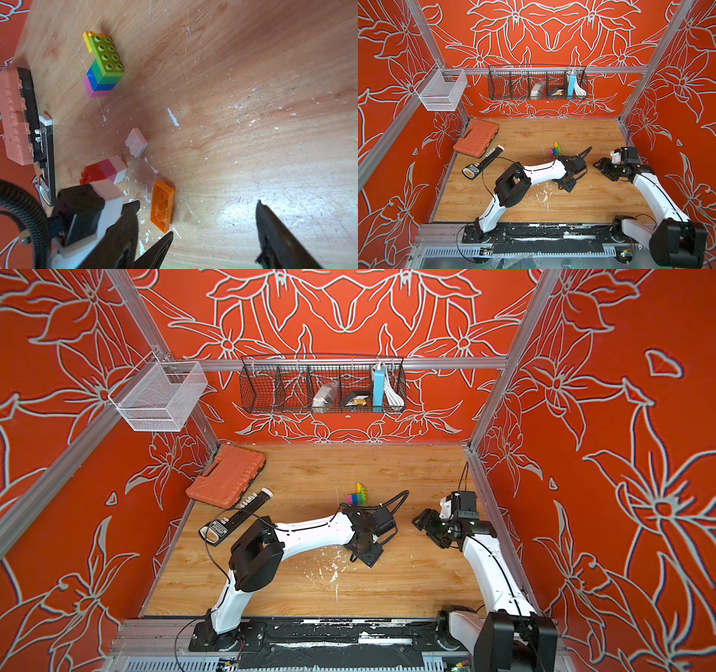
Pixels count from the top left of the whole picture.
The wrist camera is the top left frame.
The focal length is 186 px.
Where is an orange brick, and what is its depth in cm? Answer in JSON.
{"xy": [162, 205], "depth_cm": 26.3}
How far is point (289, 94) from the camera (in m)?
0.163
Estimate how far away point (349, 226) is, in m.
0.149
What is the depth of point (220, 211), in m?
0.221
